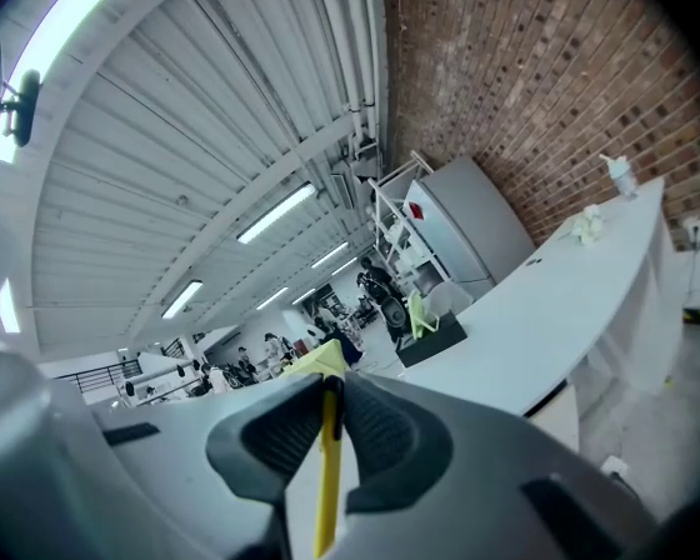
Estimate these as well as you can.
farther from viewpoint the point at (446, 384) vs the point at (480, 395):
the point at (446, 384)
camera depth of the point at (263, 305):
4.44 m
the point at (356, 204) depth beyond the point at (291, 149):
1.79 m
